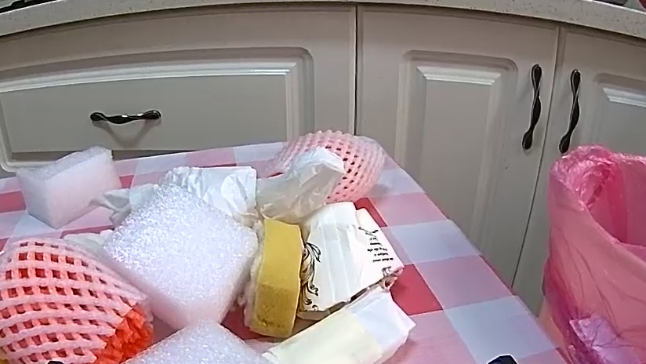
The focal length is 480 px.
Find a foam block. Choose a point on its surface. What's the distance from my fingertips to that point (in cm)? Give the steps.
Where the fingertips would meet: at (284, 363), depth: about 12.9 cm
Foam block: at (183, 252), depth: about 25.8 cm
Forward = object depth - fingertip depth = 25.8 - 12.9 = 12.9 cm
Right of the fingertips: about -5.3 cm
Down from the fingertips: about -2.4 cm
Straight-line distance = sqrt(forward^2 + right^2 + down^2) = sqrt(12.9^2 + (-5.3)^2 + (-2.4)^2) = 14.2 cm
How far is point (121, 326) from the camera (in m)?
0.24
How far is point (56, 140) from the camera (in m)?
0.80
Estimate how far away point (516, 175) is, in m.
0.69
